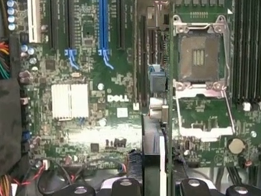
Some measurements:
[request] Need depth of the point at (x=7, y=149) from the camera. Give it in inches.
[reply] 11.5
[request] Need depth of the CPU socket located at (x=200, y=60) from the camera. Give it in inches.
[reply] 12.9
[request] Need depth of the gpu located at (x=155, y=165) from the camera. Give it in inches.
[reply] 5.2
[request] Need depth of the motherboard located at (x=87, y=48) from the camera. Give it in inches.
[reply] 12.9
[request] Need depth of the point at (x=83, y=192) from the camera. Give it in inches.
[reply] 3.9
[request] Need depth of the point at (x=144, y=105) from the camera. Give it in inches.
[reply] 13.1
